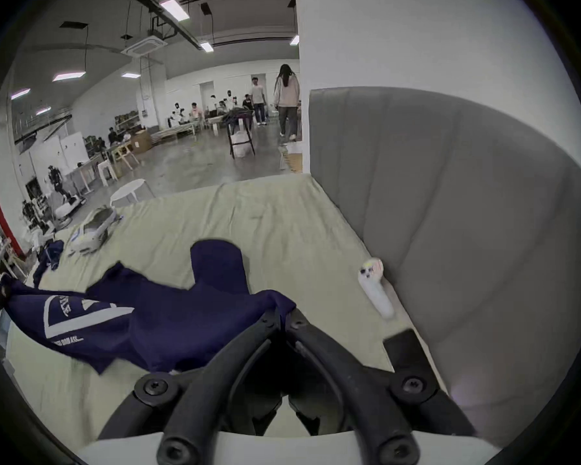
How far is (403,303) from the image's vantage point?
31.1 cm

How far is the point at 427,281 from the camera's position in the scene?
0.244 metres

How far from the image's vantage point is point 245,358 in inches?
2.46

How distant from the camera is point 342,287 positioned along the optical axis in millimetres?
373

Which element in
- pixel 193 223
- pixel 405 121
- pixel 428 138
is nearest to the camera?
pixel 428 138

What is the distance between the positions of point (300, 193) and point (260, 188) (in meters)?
0.169

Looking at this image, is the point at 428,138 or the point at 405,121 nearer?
the point at 428,138

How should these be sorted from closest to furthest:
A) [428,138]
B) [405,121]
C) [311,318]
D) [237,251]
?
[428,138], [405,121], [311,318], [237,251]

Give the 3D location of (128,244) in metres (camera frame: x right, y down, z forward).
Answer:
(-0.575, 0.046, 0.485)

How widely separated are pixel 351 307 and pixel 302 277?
0.410ft

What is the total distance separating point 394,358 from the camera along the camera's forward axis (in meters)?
0.241

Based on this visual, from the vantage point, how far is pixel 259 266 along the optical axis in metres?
0.423

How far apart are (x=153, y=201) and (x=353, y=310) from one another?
3.026 feet

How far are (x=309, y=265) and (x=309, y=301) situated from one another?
9.4 cm

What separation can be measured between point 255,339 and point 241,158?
2.977m

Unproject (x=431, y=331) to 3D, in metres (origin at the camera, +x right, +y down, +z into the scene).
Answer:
(0.247, 0.174, 0.229)

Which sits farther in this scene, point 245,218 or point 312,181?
point 312,181

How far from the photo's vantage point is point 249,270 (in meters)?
0.414

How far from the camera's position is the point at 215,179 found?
6.801 ft

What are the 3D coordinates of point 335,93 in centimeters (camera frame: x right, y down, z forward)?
(13.1, -39.6, 41.7)

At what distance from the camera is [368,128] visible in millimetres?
324

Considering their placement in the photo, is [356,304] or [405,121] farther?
[356,304]

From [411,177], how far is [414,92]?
0.469 ft
